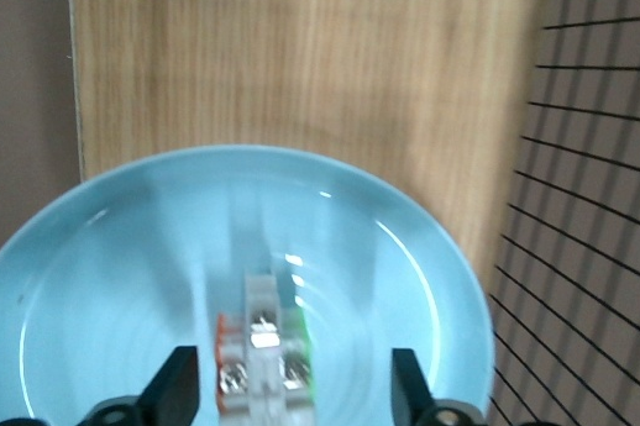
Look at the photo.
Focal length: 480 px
TCP centering move for the red button at column 221, row 345: left: 0.023 m, up: 0.017 m
measured depth of the red button at column 221, row 345: 0.156 m
